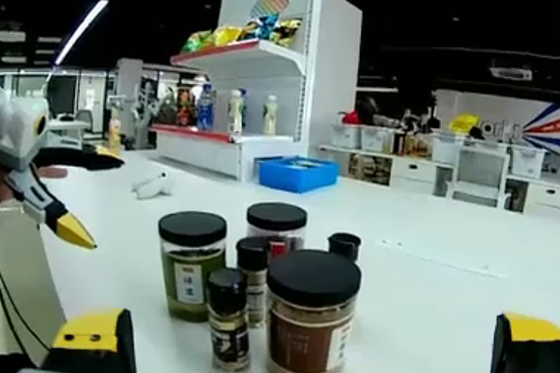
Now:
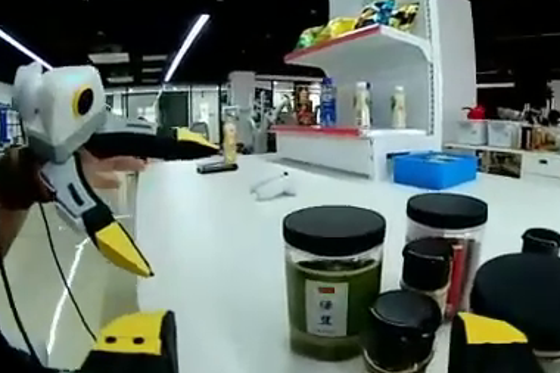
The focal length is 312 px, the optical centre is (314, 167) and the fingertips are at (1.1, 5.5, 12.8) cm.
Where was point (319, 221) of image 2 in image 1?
[183, 224]
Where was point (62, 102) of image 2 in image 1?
[29, 126]
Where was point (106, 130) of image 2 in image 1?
[48, 145]
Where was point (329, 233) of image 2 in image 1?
[190, 232]
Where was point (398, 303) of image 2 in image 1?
[226, 274]
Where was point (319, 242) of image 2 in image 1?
[183, 238]
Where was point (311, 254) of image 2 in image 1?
[178, 245]
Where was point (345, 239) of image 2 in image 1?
[200, 236]
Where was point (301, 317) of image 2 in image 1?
[173, 290]
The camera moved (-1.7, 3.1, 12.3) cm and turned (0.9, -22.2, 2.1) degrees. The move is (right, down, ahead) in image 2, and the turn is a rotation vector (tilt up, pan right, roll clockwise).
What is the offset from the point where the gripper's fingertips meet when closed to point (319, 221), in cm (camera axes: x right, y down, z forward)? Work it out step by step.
Same point in image 1: (183, 224)
Lens distortion: small
Without the rotation = (183, 224) rotated by (-0.9, 22.2, -2.1) degrees = (313, 227)
Shift in x = 313 − 319 = -6 px, too small to triangulate
Depth by eye ≈ 24.7 cm
Right of the camera = (x − centre x) × depth ÷ focal length = (319 − 314) × 24.7 ÷ 312 = 0.4 cm
Down from the camera = (y − centre y) × depth ÷ focal length = (221 − 167) × 24.7 ÷ 312 = 4.3 cm
From the fingertips = (right, down, depth) − fingertips = (0.4, 4.3, 24.7) − (1.1, 5.5, 12.8) = (-0.7, -1.2, 11.9) cm
Would the fingertips close on that exact spot? no
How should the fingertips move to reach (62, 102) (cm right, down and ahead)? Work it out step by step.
Same point in image 1: (29, 126)
Lens distortion: too large to triangulate
Depth by eye ≈ 17.6 cm
Right of the camera ≈ -19.3 cm
Down from the camera ≈ -5.0 cm
From the fingertips = (right, down, depth) − fingertips = (-19.3, -5.0, 17.6) − (1.1, 5.5, 12.8) = (-20.4, -10.5, 4.8) cm
Would the fingertips close on that exact spot? no
